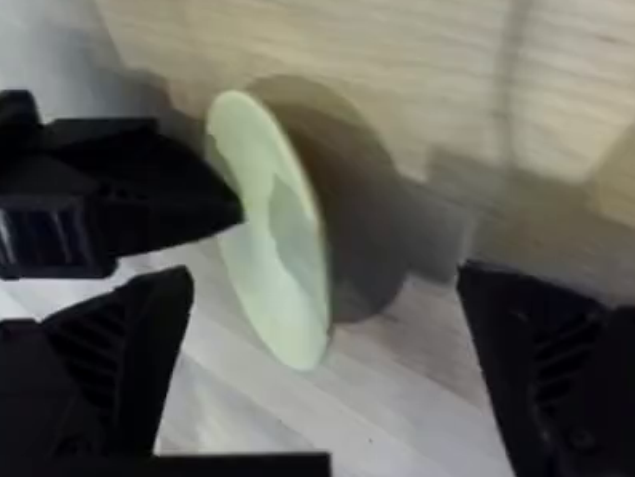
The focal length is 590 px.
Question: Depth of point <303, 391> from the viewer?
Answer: 0.314 m

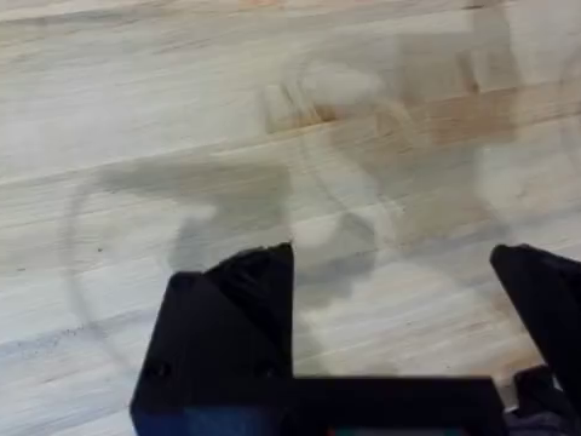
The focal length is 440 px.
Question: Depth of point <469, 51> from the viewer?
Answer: 0.477 m

